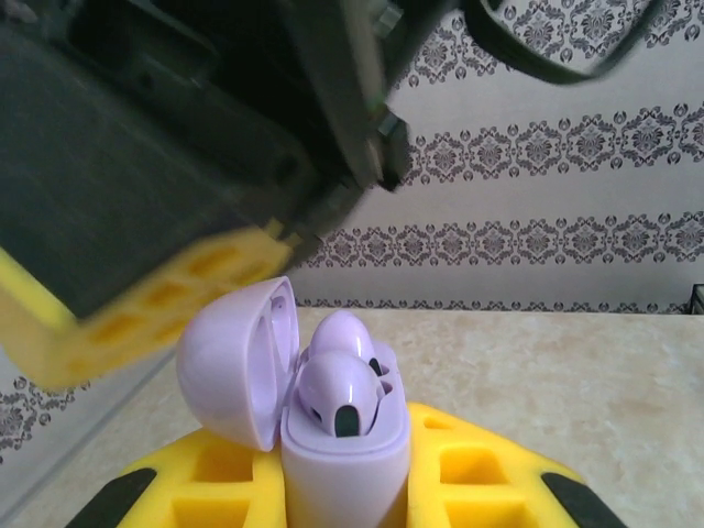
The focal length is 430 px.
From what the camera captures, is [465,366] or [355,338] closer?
[355,338]

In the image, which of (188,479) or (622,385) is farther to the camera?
(622,385)

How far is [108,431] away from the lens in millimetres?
533

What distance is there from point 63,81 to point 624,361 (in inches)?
21.82

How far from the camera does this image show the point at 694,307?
57.4cm

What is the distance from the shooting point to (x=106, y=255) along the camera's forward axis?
6.6cm

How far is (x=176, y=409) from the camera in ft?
1.789

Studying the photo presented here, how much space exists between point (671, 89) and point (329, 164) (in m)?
0.565

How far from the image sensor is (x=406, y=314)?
0.642m

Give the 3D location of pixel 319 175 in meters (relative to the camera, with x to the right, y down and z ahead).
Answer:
(-0.005, -0.019, 0.087)

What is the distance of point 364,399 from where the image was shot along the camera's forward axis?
0.068 meters

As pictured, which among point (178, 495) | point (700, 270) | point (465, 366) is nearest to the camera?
point (178, 495)

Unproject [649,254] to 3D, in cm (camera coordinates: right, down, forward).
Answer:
(40.4, -1.7, 56.7)

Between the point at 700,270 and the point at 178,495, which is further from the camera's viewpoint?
the point at 700,270

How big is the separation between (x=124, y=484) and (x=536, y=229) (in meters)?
0.622

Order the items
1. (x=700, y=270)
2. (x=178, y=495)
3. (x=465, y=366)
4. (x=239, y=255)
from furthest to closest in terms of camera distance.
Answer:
(x=700, y=270) → (x=465, y=366) → (x=239, y=255) → (x=178, y=495)

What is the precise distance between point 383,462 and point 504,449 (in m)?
0.022

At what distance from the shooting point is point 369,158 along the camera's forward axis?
0.087 metres

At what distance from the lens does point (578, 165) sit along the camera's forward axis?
54.5cm

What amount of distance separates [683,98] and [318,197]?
57.3cm

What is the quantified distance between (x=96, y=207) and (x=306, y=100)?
3.7cm

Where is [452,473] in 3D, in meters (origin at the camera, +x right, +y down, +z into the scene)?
(0.018, 0.035, 0.073)

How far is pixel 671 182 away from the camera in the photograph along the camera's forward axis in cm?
52.0
